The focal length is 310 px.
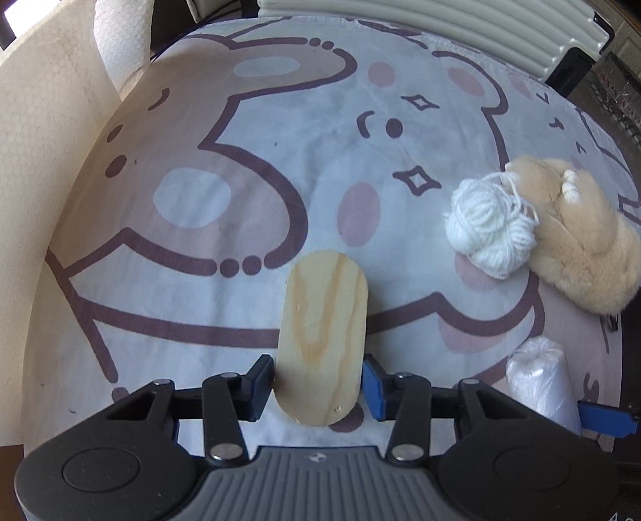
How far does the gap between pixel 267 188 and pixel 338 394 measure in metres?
0.140

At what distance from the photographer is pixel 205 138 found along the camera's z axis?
223 millimetres

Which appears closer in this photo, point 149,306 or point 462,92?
point 149,306

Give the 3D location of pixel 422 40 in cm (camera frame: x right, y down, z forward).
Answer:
(12.5, -27.7, 29.4)

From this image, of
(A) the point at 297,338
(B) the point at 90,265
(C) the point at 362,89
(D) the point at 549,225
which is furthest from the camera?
(C) the point at 362,89

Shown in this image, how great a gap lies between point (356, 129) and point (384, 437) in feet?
0.726

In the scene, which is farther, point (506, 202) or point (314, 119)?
point (314, 119)

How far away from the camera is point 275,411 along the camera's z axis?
0.512 feet

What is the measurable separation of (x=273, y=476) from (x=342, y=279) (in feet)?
0.360

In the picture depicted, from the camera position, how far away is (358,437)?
15.2 cm

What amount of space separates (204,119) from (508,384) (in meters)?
0.308

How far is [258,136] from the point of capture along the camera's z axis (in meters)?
0.224

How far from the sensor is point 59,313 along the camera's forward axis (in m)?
0.172

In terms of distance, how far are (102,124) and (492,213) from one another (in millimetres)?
357

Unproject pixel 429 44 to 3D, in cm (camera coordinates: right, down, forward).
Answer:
(13.2, -26.9, 29.2)

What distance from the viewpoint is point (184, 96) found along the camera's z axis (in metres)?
0.246

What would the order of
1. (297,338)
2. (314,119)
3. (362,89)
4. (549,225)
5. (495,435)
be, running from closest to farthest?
(495,435) → (297,338) → (549,225) → (314,119) → (362,89)

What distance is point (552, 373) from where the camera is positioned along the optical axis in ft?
0.437

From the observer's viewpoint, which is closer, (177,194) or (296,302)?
(296,302)

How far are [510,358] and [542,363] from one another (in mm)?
28

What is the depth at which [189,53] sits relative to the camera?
0.275 m

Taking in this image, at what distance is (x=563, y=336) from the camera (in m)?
0.182

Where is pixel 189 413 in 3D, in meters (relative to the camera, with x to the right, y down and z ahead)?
(-0.044, 0.050, 0.087)
